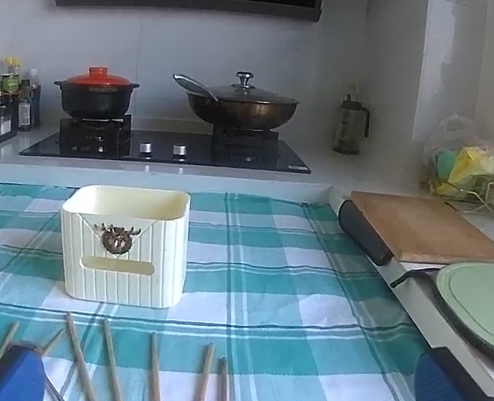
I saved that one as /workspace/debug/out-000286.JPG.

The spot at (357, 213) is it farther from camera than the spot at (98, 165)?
No.
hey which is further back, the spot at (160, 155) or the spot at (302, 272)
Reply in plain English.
Checking the spot at (160, 155) against the spot at (302, 272), the farther from the camera turns out to be the spot at (160, 155).
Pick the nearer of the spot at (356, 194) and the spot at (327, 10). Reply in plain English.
Of the spot at (356, 194) and the spot at (327, 10), the one in front from the camera's view is the spot at (356, 194).
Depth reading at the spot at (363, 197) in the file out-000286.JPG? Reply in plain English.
The range from the camera to the spot at (363, 197) in the file out-000286.JPG is 0.895 m.
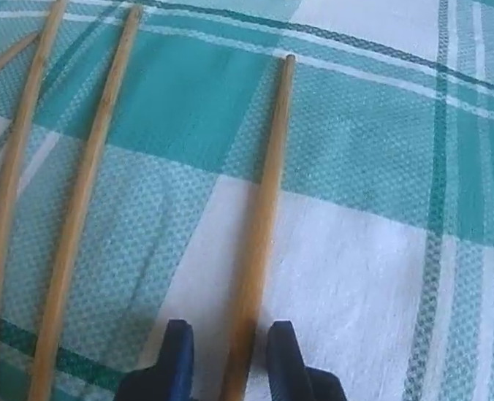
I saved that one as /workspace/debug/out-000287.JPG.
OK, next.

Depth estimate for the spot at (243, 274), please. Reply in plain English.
The spot at (243, 274) sits 0.137 m from the camera.
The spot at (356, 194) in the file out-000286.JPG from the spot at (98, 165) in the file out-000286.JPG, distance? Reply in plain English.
From the spot at (356, 194) in the file out-000286.JPG to the spot at (98, 165) in the file out-000286.JPG it is 0.584 m.
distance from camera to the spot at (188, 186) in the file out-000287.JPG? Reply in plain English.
The camera is separated from the spot at (188, 186) in the file out-000287.JPG by 0.154 m.
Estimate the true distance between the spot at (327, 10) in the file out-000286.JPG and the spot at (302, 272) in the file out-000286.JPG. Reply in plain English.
In the real scene, the spot at (327, 10) in the file out-000286.JPG and the spot at (302, 272) in the file out-000286.JPG are separated by 1.100 m, point to point.
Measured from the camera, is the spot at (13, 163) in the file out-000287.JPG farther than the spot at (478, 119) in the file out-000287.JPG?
No.
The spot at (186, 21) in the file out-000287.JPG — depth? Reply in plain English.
The distance from the camera to the spot at (186, 21) in the file out-000287.JPG is 0.209 m.
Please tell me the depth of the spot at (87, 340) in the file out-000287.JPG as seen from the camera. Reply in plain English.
The spot at (87, 340) in the file out-000287.JPG appears at a camera distance of 0.122 m.
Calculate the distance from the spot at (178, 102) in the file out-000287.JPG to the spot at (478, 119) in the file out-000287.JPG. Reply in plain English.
Between the spot at (178, 102) in the file out-000287.JPG and the spot at (478, 119) in the file out-000287.JPG, the distance is 0.131 m.
